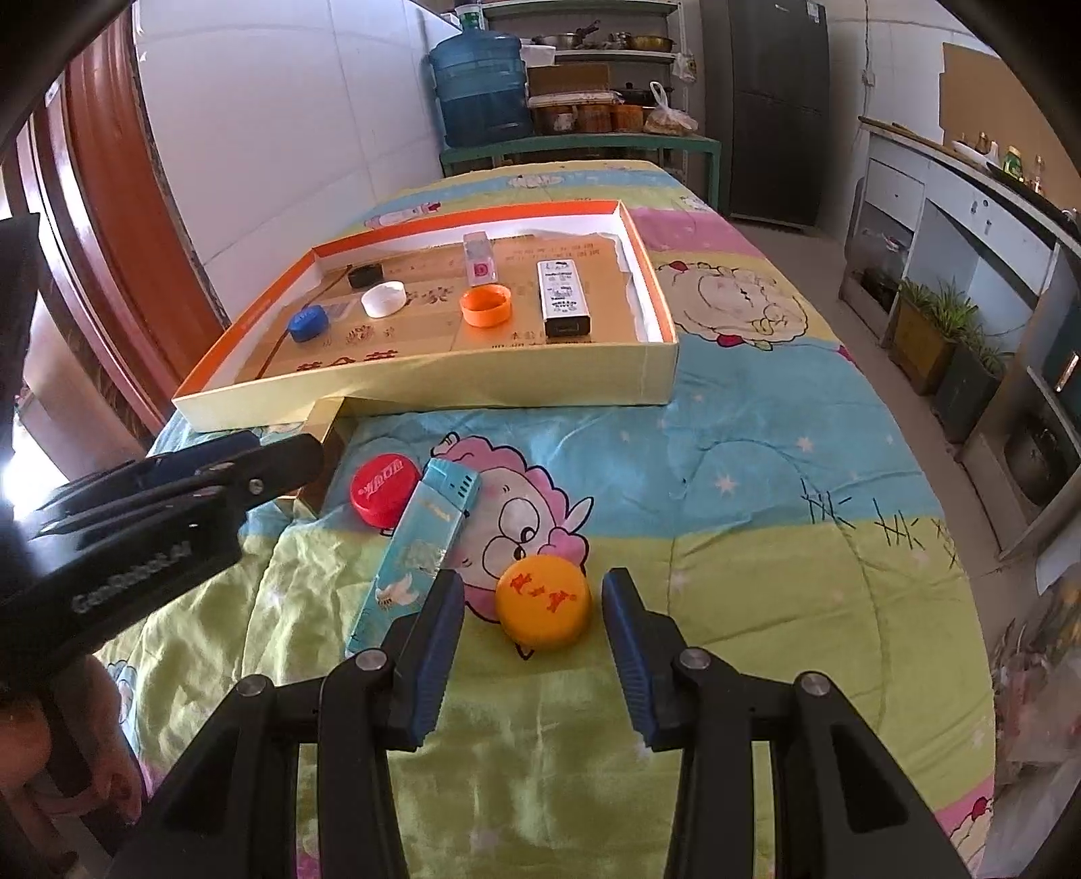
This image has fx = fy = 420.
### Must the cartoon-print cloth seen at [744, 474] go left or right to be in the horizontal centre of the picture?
left

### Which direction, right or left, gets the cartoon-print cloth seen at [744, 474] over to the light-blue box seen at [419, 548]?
left

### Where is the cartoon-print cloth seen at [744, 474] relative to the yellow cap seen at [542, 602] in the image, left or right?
right

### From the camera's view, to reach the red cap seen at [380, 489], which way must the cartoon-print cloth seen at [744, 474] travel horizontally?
left

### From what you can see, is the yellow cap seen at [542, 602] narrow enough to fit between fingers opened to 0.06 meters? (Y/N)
Y

